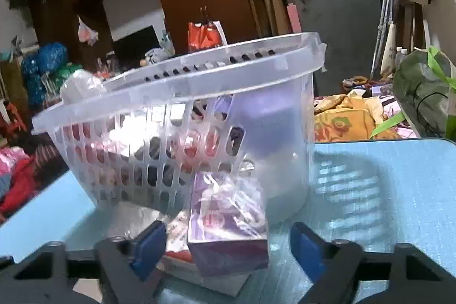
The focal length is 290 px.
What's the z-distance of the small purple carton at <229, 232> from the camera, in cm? 11.9 cm
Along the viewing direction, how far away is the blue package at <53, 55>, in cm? 261.9 cm
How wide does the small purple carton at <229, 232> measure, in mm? 34 mm
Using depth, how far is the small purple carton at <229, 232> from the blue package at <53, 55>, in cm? 338.3 cm
